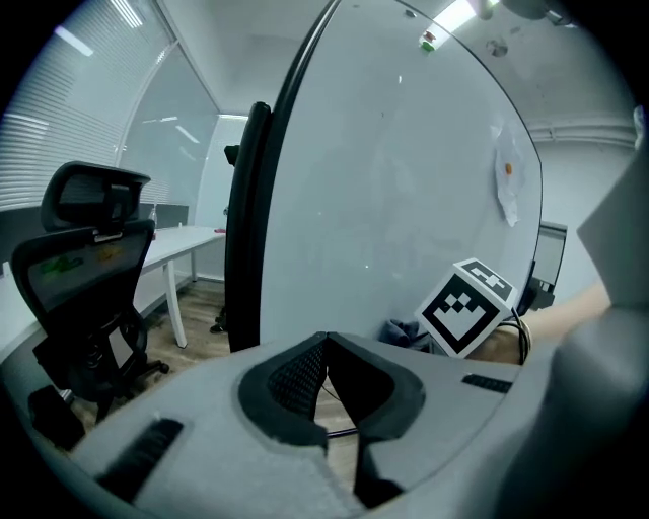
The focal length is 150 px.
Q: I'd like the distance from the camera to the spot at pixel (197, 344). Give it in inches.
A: Its depth is about 35.9 inches.
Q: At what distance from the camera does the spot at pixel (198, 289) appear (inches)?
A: 62.3 inches.
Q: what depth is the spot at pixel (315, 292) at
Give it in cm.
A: Close to 19.0 centimeters.
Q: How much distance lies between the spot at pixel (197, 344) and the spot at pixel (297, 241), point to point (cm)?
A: Just about 140.8 centimeters.
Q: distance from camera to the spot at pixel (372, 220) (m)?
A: The spot at pixel (372, 220) sits about 0.181 meters away.
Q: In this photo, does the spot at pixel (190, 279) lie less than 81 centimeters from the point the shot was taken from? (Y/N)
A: N.
